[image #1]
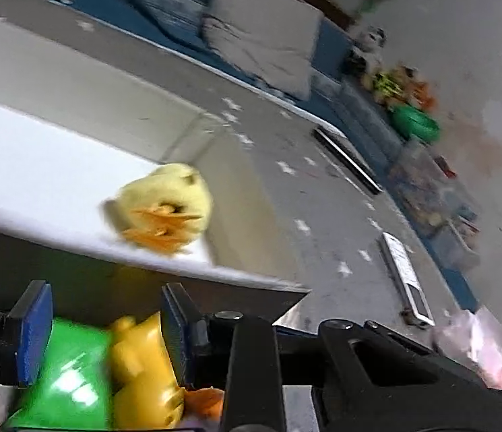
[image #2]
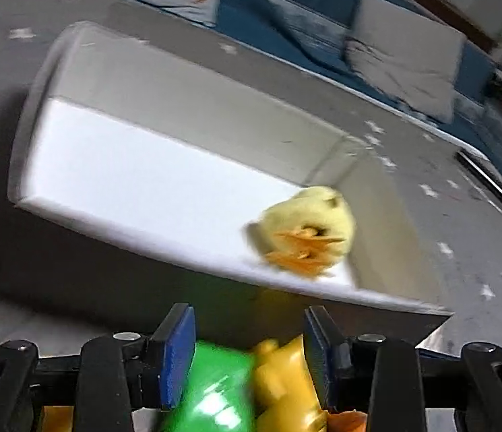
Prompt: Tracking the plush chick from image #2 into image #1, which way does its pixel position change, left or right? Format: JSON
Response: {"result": "left"}

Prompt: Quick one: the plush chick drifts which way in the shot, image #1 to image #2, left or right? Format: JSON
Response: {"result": "right"}

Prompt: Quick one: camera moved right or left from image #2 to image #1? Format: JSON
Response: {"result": "right"}

